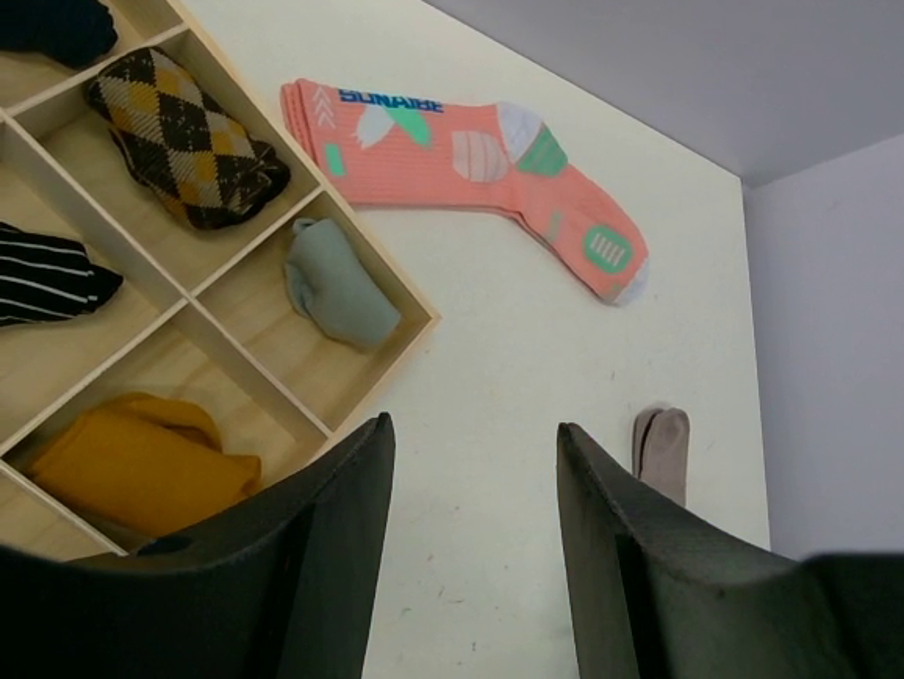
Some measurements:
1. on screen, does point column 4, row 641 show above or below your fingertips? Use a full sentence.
Point column 4, row 641 appears below the fingertips in the photo.
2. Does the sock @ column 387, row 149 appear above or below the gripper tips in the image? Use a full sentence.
The sock @ column 387, row 149 appears above the gripper tips in the image.
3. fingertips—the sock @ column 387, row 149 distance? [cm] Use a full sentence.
Distance from the claw tips to the sock @ column 387, row 149 is estimated at 35.2 cm.
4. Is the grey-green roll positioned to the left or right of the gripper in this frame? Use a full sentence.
The lateral correction needed for the grey-green roll is to the left.
